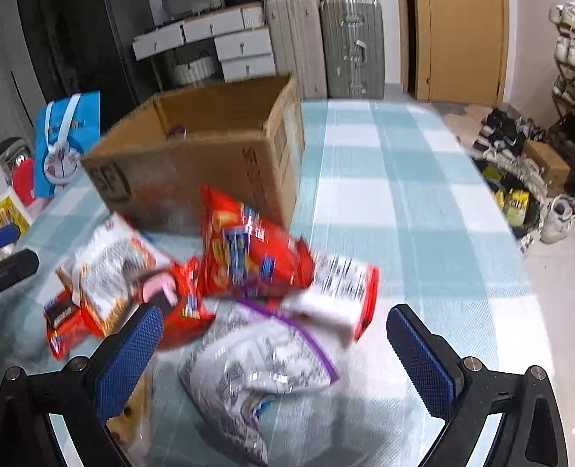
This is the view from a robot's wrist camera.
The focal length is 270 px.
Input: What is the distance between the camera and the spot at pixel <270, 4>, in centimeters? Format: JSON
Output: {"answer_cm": 127.8}
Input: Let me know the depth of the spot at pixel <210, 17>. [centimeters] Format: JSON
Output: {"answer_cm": 137.6}
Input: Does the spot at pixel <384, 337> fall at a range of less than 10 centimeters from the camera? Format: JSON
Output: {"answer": false}
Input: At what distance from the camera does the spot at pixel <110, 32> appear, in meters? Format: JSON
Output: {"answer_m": 1.364}
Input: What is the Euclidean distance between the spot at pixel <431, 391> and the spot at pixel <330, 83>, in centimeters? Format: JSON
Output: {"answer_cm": 191.5}
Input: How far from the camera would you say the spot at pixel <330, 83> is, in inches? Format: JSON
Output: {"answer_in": 64.5}
